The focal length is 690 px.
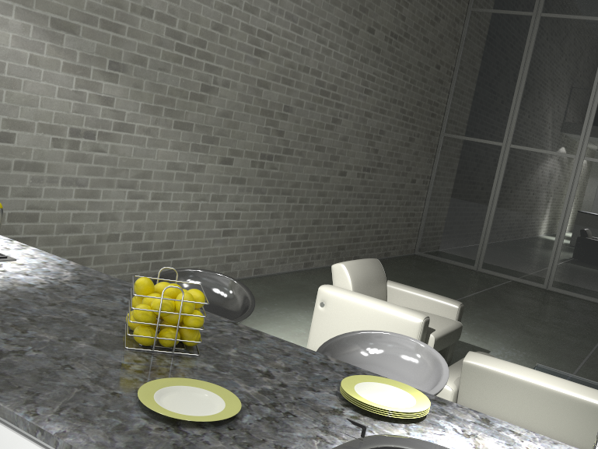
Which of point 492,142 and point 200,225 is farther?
point 492,142

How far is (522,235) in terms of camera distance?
1058cm

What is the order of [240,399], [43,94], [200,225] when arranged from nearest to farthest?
[240,399] < [43,94] < [200,225]

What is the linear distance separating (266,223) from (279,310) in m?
1.40

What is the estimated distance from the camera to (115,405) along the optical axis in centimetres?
137

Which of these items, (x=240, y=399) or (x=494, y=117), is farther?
(x=494, y=117)

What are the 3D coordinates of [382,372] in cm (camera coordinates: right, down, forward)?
(29, 52, 242)

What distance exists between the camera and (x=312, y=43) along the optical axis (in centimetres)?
732

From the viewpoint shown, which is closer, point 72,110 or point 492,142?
point 72,110

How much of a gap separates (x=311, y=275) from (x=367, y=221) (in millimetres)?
1831

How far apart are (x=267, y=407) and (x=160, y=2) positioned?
14.7ft

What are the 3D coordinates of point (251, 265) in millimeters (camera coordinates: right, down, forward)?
(-502, 436, 7282)

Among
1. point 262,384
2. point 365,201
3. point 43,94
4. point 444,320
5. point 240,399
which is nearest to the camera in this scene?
point 240,399

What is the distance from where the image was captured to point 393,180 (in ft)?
32.8

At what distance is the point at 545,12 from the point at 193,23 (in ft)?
22.0

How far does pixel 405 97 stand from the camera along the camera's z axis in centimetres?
970

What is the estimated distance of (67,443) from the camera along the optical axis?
119cm

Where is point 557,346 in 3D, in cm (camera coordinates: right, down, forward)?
(257, 122, 688)

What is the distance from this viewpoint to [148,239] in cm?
581

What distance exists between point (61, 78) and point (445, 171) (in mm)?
7601

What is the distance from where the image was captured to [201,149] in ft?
20.2

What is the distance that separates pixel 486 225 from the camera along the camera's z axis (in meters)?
10.8

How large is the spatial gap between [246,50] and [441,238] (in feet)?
19.3
